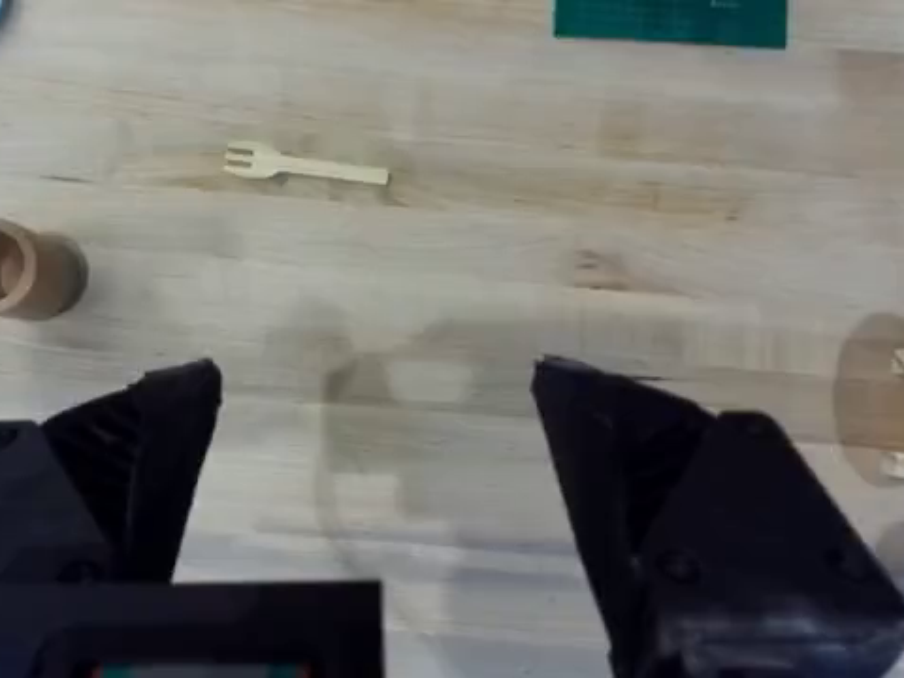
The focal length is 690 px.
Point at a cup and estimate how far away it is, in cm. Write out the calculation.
Position in the image: (14, 268)
Endpoints: (7, 317), (21, 226)
Span in pixels = √((21 − 7)² + (317 − 226)²) = 92 px
Actual span ≈ 5.5 cm
Distance = focal length × actual span ÷ span in pixels = 690 × 5.5 ÷ 92 = 41.2 cm
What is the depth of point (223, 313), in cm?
47.0
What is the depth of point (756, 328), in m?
0.47
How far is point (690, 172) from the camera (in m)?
0.48
